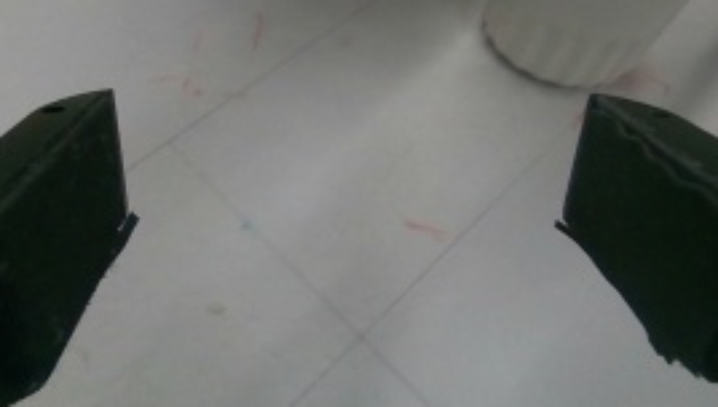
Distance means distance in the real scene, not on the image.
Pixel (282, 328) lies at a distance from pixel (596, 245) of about 9.8 centimeters.
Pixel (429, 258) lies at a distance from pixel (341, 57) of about 8.6 centimeters.
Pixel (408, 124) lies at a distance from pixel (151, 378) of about 12.0 centimeters.
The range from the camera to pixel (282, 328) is 16.9 centimeters.
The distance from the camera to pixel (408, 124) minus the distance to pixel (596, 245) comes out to 11.2 centimeters.
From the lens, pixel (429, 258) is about 18.6 centimeters away.
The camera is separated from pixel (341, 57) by 22.1 centimeters.
